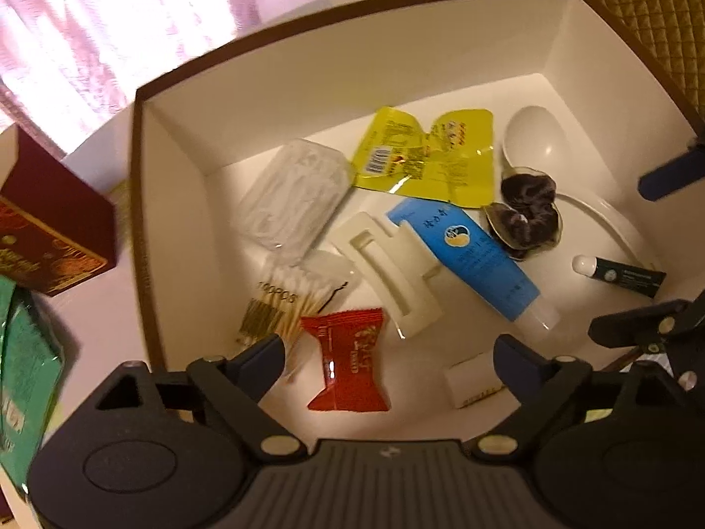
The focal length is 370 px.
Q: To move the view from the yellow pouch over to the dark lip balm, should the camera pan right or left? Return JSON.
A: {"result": "right"}
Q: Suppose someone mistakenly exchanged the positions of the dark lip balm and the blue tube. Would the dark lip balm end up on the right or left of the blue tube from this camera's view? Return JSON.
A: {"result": "left"}
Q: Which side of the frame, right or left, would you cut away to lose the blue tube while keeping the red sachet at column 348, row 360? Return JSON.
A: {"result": "right"}
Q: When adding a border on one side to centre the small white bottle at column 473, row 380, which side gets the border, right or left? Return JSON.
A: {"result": "right"}
